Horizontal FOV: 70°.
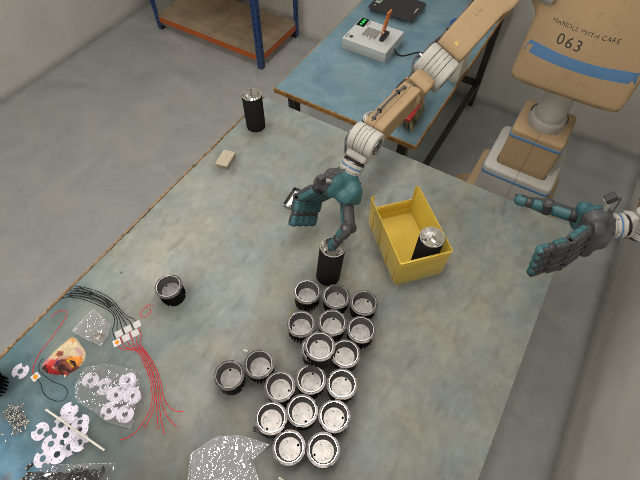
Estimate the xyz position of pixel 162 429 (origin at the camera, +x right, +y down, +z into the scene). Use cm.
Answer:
(-37.3, 44.9, 108.6)

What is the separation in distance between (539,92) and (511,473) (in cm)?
202.4

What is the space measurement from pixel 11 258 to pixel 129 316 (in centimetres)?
138.7

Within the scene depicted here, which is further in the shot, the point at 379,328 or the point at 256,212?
the point at 256,212

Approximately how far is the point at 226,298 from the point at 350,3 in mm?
2318

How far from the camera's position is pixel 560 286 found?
2.16 m

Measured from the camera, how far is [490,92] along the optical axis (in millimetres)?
2796

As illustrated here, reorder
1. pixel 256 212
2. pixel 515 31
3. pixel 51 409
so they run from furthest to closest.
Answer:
pixel 515 31
pixel 256 212
pixel 51 409

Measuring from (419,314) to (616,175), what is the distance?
196.0 cm

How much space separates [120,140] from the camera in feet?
8.72

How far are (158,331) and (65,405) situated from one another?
0.27 m

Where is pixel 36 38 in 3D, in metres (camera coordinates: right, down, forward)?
(-1.764, -1.254, 2.854)

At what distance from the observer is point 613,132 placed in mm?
2578

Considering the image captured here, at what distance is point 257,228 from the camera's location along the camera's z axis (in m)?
1.40

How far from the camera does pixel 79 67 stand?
3022mm

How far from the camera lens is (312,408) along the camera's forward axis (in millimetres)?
1082

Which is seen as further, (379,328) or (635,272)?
(635,272)

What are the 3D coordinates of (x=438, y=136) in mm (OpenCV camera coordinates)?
(696, -608, 2695)

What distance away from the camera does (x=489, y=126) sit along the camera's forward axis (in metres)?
2.74

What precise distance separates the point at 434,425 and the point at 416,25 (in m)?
1.65

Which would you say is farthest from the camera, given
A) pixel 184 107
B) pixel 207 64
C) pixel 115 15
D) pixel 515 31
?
pixel 115 15

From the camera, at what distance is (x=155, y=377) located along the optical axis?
3.784ft

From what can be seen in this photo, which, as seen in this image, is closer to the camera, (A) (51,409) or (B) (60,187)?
(A) (51,409)
